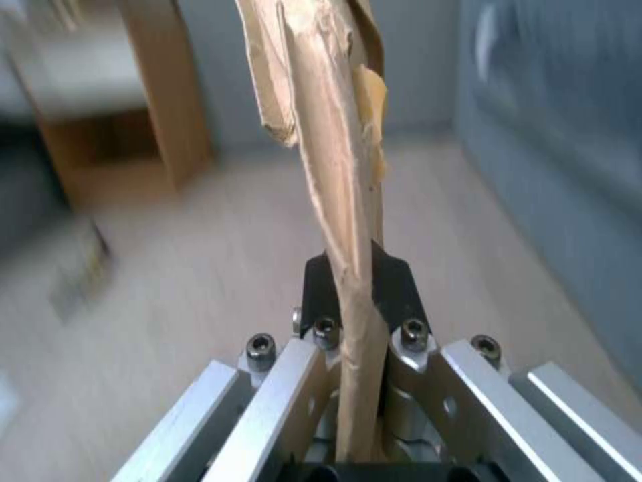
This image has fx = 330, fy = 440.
Looking through the camera, the spot at pixel (x=393, y=64) is about 118.3 centimeters away.
Relative to the camera, the spot at pixel (x=207, y=147) sits at a depth of 129.8 centimeters.
The Euclidean distance from the spot at pixel (x=529, y=318) to the spot at pixel (x=89, y=225) measures 124.6 centimeters.
The depth at the spot at pixel (x=529, y=318) is 53.5 centimeters.
As far as I can tell, the spot at pixel (x=73, y=148) is 111.6 centimeters from the camera.
Measured from the camera, the spot at pixel (x=198, y=225) is 98.4 centimeters away.
The depth of the spot at pixel (x=194, y=368) is 55.9 centimeters.
